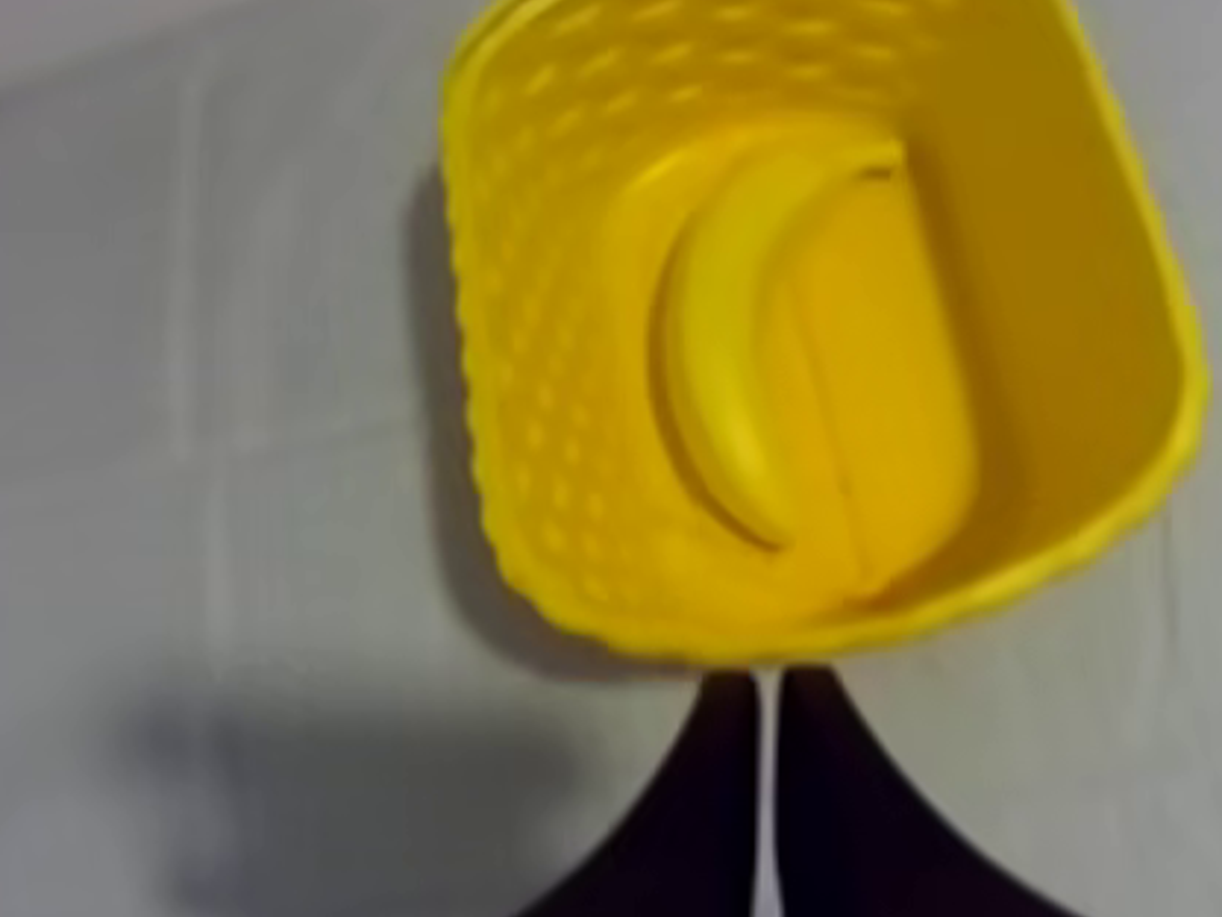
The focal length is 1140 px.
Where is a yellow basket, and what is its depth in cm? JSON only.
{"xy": [835, 354], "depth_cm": 40.1}
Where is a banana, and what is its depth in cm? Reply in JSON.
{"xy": [724, 271], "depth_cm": 39.6}
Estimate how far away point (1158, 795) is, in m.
0.357
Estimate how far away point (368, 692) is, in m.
0.379
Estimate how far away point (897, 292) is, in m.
0.403
